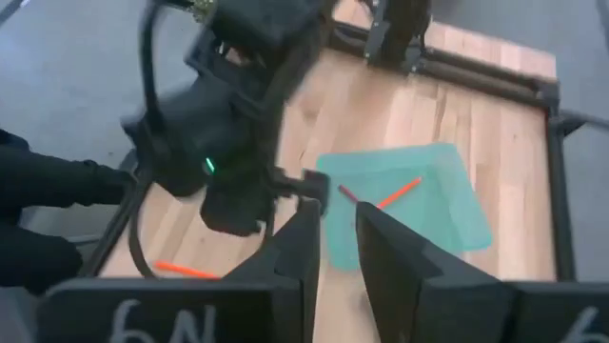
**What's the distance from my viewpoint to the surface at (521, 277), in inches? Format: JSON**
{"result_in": 20.9}

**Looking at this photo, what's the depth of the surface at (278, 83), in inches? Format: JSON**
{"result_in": 8.7}

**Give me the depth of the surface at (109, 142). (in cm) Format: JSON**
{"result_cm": 149.8}

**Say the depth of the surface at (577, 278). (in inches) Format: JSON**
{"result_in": 21.1}

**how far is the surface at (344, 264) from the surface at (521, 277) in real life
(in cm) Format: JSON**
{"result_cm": 31.1}

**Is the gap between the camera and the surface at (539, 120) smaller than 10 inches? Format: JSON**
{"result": false}

